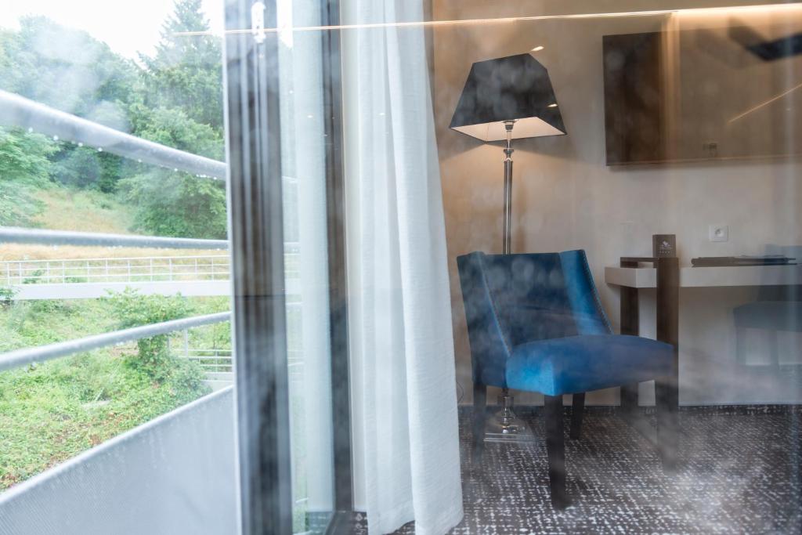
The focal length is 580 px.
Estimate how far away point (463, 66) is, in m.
2.16
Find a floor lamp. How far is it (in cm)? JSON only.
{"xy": [507, 118], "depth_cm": 212.5}
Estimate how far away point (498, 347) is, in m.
2.10
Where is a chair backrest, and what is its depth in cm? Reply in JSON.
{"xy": [525, 305], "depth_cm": 212.5}
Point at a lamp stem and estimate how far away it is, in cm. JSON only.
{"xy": [506, 250], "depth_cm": 214.0}
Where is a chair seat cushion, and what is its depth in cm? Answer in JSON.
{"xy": [587, 363], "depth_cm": 206.5}
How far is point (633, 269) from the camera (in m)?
2.12
